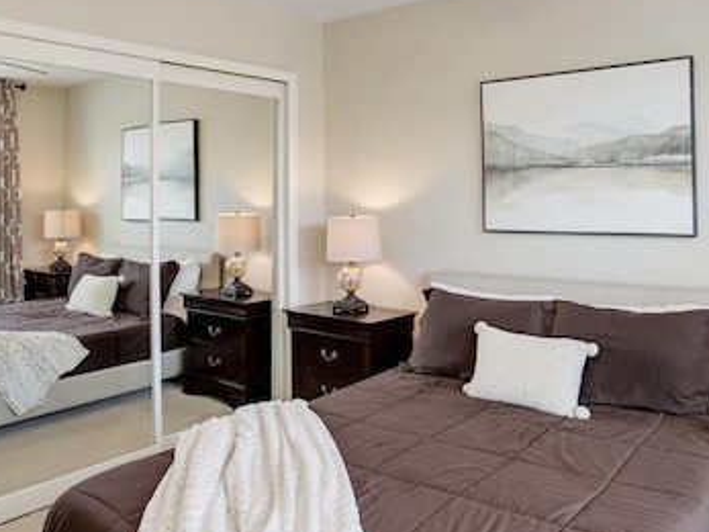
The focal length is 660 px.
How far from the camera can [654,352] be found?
2548 mm

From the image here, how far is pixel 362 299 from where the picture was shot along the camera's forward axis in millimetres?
4252

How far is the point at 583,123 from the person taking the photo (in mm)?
3195

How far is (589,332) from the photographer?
2716 mm

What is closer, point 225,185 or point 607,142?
point 607,142

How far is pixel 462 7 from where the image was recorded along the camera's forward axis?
360 cm

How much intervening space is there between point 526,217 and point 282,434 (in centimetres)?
191

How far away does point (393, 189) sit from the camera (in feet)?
13.2

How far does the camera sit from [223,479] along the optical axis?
1803 mm

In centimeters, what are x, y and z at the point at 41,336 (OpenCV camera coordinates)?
(-149, 33, 326)

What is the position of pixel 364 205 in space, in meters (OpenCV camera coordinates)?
(0.07, -0.39, 4.19)

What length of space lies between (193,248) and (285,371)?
1.08 m

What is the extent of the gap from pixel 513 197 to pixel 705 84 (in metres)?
1.06

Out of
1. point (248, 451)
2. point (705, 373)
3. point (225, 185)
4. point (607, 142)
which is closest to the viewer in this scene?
point (248, 451)

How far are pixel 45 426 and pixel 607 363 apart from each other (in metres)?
2.60

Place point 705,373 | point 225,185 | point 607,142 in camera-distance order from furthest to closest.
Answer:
1. point 225,185
2. point 607,142
3. point 705,373

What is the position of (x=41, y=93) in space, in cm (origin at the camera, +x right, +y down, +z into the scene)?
(-145, -81, 308)

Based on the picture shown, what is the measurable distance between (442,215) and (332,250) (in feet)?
2.21

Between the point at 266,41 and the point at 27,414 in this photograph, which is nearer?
the point at 27,414

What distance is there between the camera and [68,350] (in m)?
3.35

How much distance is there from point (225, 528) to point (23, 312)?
205 cm

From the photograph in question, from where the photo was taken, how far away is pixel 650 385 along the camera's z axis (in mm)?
2524

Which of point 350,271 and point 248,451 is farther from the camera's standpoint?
point 350,271
